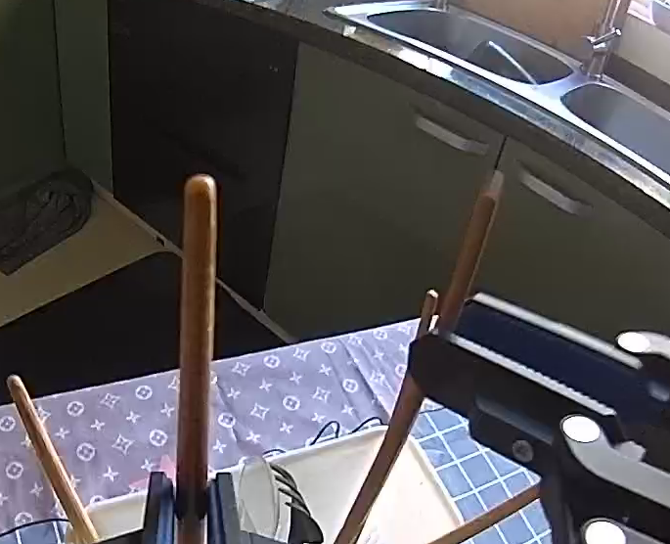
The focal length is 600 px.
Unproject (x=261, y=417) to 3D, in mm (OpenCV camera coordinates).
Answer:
(-52, 106, 428)

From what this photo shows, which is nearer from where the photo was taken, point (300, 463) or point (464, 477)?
point (300, 463)

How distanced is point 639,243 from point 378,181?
0.453 metres

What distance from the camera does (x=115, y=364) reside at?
129.6cm

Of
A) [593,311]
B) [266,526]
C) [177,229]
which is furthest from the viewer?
[177,229]

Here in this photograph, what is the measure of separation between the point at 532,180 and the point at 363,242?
38.0 centimetres

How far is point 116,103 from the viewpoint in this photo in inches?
57.57

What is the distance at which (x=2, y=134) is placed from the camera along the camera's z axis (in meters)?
1.544

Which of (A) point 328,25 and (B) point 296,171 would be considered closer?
(A) point 328,25

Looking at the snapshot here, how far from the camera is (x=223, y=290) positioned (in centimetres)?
150.2

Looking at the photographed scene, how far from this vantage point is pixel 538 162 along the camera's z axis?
2.650 ft

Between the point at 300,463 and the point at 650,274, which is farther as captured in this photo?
the point at 650,274

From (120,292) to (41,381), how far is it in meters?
0.345

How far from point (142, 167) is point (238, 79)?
51.4 cm

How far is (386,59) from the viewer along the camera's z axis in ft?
2.951

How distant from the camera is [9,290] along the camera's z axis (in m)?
1.426

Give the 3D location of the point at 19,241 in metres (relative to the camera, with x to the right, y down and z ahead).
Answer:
(-0.895, -0.106, 1.558)

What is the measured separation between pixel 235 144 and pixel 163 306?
0.480 metres

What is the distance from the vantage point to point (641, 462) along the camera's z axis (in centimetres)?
11.1

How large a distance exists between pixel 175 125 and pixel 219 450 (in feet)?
3.570

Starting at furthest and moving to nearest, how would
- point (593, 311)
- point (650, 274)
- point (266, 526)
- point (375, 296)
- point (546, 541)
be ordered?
point (375, 296) → point (593, 311) → point (650, 274) → point (546, 541) → point (266, 526)

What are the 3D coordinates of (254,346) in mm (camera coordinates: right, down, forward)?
(-186, 174, 1386)

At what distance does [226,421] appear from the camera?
1.376ft
